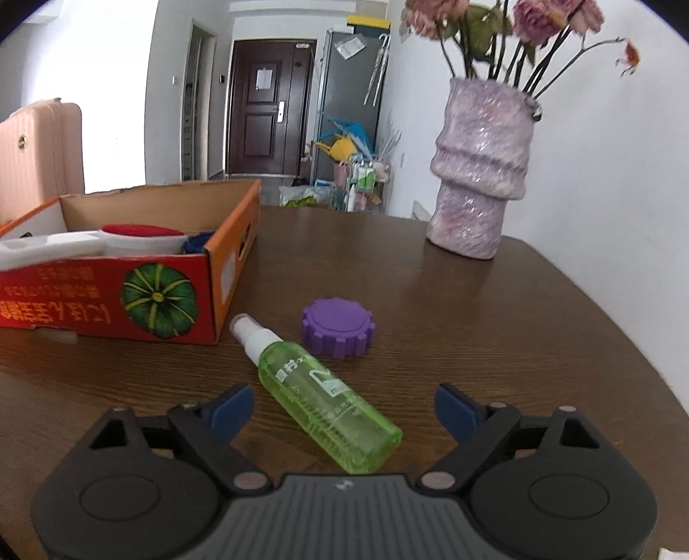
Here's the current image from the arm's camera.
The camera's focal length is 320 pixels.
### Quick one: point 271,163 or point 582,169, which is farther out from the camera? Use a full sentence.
Measured from the camera, the farther of point 582,169 and point 271,163 is point 271,163.

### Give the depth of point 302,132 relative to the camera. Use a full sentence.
From the look of it, point 302,132 is 4.032 metres from the camera.

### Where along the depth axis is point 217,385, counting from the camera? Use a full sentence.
Along the camera's viewing axis, point 217,385 is 0.183 metres out.

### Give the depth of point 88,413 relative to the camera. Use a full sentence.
From the look of it, point 88,413 is 0.142 metres from the camera.

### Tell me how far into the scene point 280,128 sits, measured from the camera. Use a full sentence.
Looking through the camera, point 280,128 is about 3.976 metres away.

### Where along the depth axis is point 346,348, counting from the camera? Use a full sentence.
From the look of it, point 346,348 is 0.218 metres from the camera.

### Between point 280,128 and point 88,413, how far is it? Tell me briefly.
Straight-line distance, point 88,413 to point 280,128: 4.739 metres.

